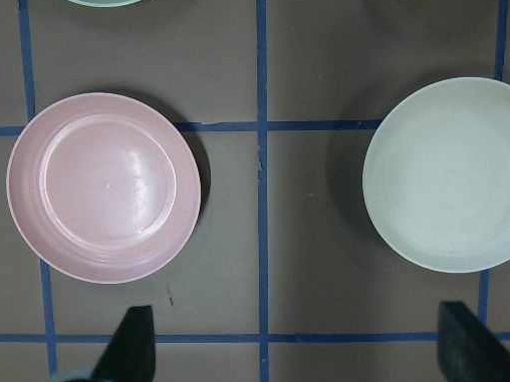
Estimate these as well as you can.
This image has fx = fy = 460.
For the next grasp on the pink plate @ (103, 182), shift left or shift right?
Left.
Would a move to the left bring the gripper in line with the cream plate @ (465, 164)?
No.
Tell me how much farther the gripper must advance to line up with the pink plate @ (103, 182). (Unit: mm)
337 mm.
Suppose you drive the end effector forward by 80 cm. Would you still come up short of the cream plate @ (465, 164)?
No.
